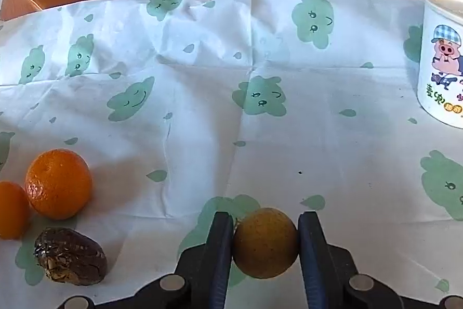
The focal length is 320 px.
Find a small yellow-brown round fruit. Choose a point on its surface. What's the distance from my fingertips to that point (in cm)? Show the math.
Where the fingertips would meet: at (265, 227), depth ≈ 12.9 cm
Small yellow-brown round fruit: at (265, 243), depth ≈ 10.7 cm
Forward = object depth - fingertip depth = 10.7 - 12.9 = -2.2 cm
Right of the fingertips ≈ 0.0 cm
Down from the fingertips ≈ -0.1 cm
Straight-line distance = √(forward² + right² + down²) = √((-2.2)² + 0.0² + (-0.1)²) = 2.2 cm
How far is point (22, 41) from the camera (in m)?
0.36
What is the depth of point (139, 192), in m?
0.19
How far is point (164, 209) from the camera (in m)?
0.18
